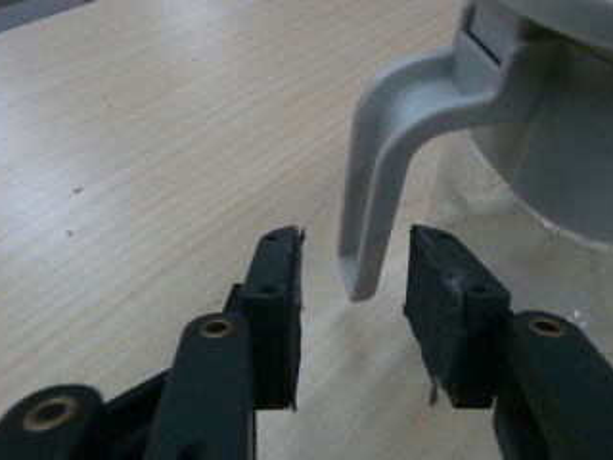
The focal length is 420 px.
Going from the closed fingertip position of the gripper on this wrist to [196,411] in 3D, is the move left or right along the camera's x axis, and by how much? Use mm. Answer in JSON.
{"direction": "left", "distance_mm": 29}

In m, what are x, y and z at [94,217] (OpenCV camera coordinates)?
(-0.097, -0.006, 0.192)

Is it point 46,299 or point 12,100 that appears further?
point 12,100

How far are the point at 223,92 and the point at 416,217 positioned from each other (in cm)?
14.7

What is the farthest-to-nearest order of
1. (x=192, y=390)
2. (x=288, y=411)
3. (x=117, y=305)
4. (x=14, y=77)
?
1. (x=14, y=77)
2. (x=117, y=305)
3. (x=288, y=411)
4. (x=192, y=390)

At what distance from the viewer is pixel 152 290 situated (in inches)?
6.48

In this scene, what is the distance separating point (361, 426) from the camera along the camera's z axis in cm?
12.8

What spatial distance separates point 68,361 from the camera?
14.7 cm

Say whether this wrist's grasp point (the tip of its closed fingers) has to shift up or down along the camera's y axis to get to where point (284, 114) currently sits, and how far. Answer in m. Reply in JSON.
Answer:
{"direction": "up", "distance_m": 0.073}

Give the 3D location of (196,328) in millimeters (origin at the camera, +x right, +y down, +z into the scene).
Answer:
(-19, 17, 71)

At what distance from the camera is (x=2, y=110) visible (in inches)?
10.00

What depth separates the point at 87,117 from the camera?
0.245 metres

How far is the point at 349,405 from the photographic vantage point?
0.433ft

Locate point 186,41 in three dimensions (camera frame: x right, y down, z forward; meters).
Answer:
(-0.087, -0.138, 0.305)

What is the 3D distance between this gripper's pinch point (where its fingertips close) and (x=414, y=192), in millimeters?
89

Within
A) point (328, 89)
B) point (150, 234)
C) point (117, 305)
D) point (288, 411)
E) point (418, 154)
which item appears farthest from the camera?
point (328, 89)

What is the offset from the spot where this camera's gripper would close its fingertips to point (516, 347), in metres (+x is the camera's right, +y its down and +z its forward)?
(0.019, 0.012, -0.048)

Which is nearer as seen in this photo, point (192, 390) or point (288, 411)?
point (192, 390)

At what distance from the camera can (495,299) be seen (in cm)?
7.1

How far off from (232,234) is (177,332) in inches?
1.88

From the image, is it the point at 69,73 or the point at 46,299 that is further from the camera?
the point at 69,73

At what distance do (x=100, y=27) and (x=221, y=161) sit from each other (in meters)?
0.206

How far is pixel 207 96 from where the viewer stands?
253mm

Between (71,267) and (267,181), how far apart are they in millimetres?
91

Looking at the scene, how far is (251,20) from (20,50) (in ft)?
0.562

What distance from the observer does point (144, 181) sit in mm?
206

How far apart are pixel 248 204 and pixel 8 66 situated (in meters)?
0.230
